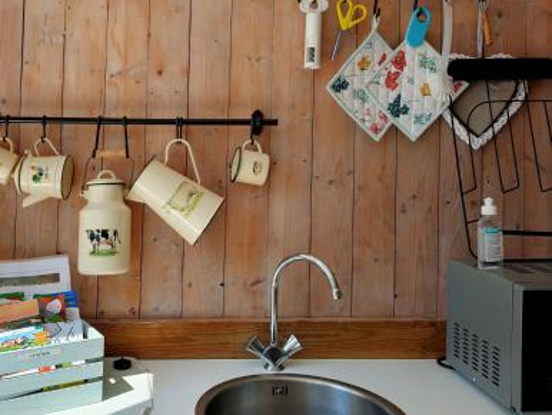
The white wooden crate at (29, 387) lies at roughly 1433 millimetres from the camera.
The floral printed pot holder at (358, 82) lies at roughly 1803 millimetres from the camera.
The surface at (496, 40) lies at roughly 1836 millimetres from the camera.
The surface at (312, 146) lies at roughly 1810 millimetres from the camera.
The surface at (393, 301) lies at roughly 1825 millimetres from the camera.
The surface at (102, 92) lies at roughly 1770 millimetres from the camera.
